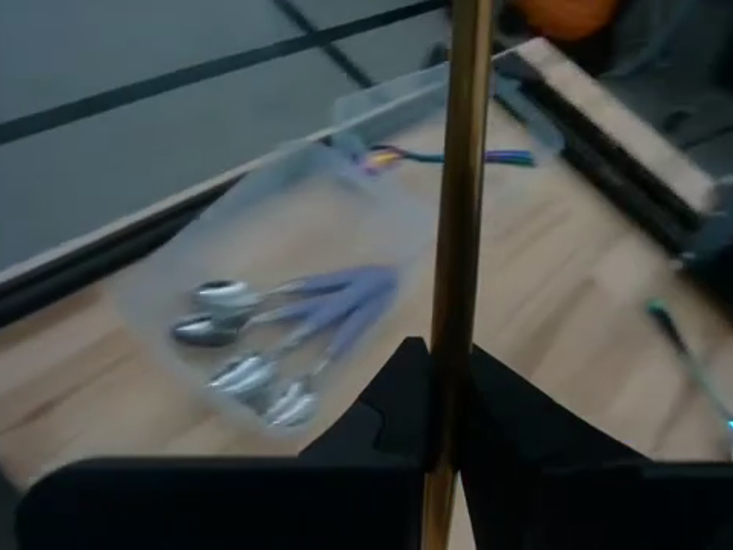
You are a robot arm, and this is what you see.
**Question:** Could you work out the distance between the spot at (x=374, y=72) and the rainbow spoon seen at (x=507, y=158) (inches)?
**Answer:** The Euclidean distance from the spot at (x=374, y=72) to the rainbow spoon seen at (x=507, y=158) measures 63 in.

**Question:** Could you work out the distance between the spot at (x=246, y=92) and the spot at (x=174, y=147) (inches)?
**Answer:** The Euclidean distance from the spot at (x=246, y=92) to the spot at (x=174, y=147) measures 14 in.

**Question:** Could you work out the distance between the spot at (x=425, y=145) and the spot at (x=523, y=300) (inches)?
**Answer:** The Euclidean distance from the spot at (x=425, y=145) to the spot at (x=523, y=300) measures 8 in.

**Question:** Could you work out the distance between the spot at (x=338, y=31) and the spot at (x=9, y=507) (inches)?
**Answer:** The Euclidean distance from the spot at (x=338, y=31) to the spot at (x=9, y=507) measures 82 in.

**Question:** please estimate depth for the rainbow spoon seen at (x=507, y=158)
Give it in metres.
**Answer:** The z-distance from the camera to the rainbow spoon seen at (x=507, y=158) is 0.51 m.

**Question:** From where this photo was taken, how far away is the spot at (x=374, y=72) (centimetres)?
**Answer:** The camera is separated from the spot at (x=374, y=72) by 196 cm.

